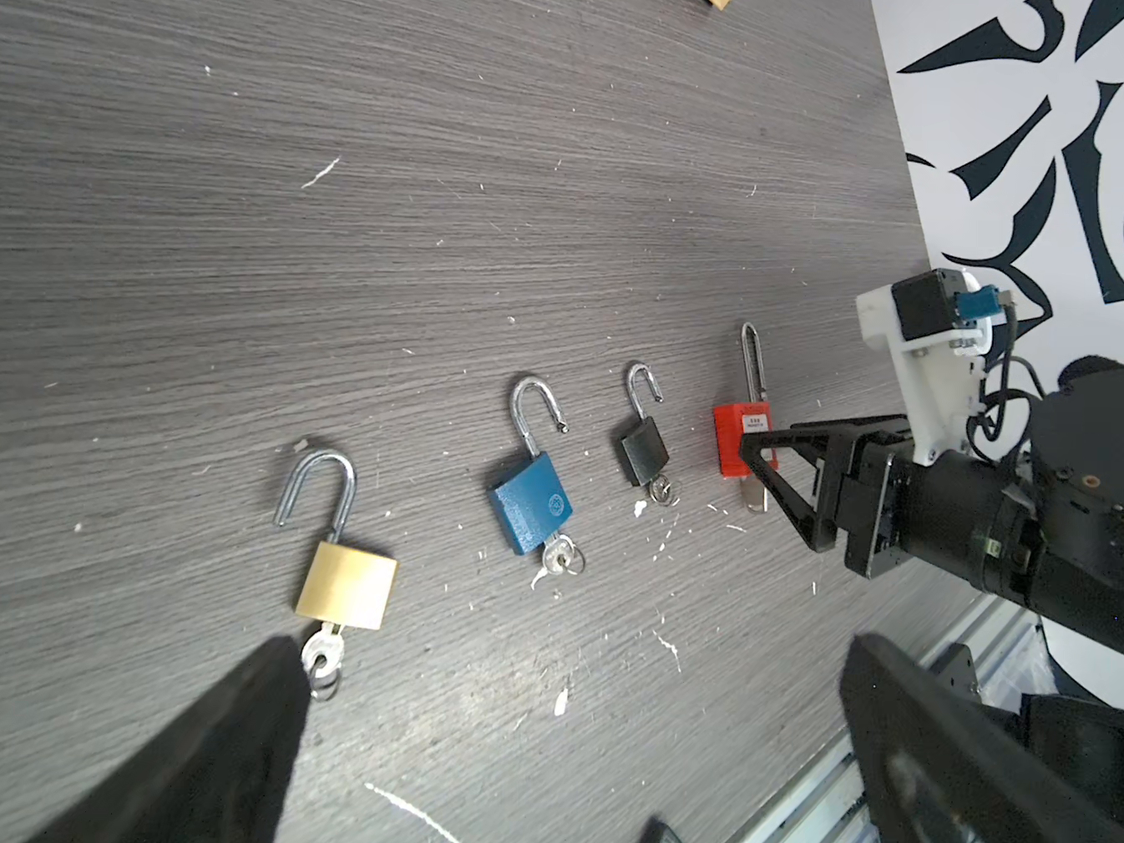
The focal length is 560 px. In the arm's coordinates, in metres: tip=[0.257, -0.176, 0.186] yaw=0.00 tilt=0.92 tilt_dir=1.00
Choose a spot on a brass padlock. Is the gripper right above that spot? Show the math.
Brass padlock: pixel (346, 591)
Where the gripper would land: (325, 585)
Gap right in the image ≈ 0.009 m
Gap up in the image ≈ -0.003 m
Image right, in the arm's axes = (cos(yaw), sin(yaw)) = (cos(0.00), sin(0.00)) = (1.000, 0.000)
Image up, in the arm's axes = (-sin(yaw), cos(yaw)) = (0.000, 1.000)
Move = gap right × image right + gap up × image up = 0.009 × (1.000, 0.000) + (-0.003) × (0.000, 1.000) = (0.009, -0.003) m
New position = tip + move = (0.257, -0.176) + (0.009, -0.003) = (0.266, -0.179) m
Length of the move = √(0.009² + (-0.003)²) = 0.009 m
Lined up (within 0.02 m)? 0.009 < 0.02, so yes
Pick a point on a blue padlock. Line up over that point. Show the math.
Blue padlock: pixel (529, 497)
Where the gripper would land: (325, 585)
Gap right in the image ≈ 0.093 m
Gap up in the image ≈ 0.033 m
Image right, in the arm's axes = (cos(yaw), sin(yaw)) = (cos(0.00), sin(0.00)) = (1.000, 0.000)
Image up, in the arm's axes = (-sin(yaw), cos(yaw)) = (0.000, 1.000)
Move = gap right × image right + gap up × image up = 0.093 × (1.000, 0.000) + 0.033 × (0.000, 1.000) = (0.093, 0.033) m
New position = tip + move = (0.257, -0.176) + (0.093, 0.033) = (0.350, -0.143) m
Length of the move = √(0.093² + 0.033²) = 0.099 m
Lined up before the move (within 0.02 m)? 0.099 ≥ 0.02, so no
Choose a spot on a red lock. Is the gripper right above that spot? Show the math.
Red lock: pixel (746, 417)
Where the gripper would land: (325, 585)
Gap right in the image ≈ 0.262 m
Gap up in the image ≈ 0.084 m
Image right, in the arm's axes = (cos(yaw), sin(yaw)) = (cos(0.00), sin(0.00)) = (1.000, 0.000)
Image up, in the arm's axes = (-sin(yaw), cos(yaw)) = (0.000, 1.000)
Move = gap right × image right + gap up × image up = 0.262 × (1.000, 0.000) + 0.084 × (0.000, 1.000) = (0.262, 0.084) m
New position = tip + move = (0.257, -0.176) + (0.262, 0.084) = (0.519, -0.092) m
Length of the move = √(0.262² + 0.084²) = 0.275 m
Lined up (within 0.02 m)? 0.275 ≥ 0.02, so no
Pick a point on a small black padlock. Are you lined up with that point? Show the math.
Small black padlock: pixel (646, 455)
Where the gripper would land: (325, 585)
Gap right in the image ≈ 0.175 m
Gap up in the image ≈ 0.057 m
Image right, in the arm's axes = (cos(yaw), sin(yaw)) = (cos(0.00), sin(0.00)) = (1.000, 0.000)
Image up, in the arm's axes = (-sin(yaw), cos(yaw)) = (0.000, 1.000)
Move = gap right × image right + gap up × image up = 0.175 × (1.000, 0.000) + 0.057 × (0.000, 1.000) = (0.175, 0.057) m
New position = tip + move = (0.257, -0.176) + (0.175, 0.057) = (0.432, -0.119) m
Length of the move = √(0.175² + 0.057²) = 0.184 m
Lined up (within 0.02 m)? 0.184 ≥ 0.02, so no
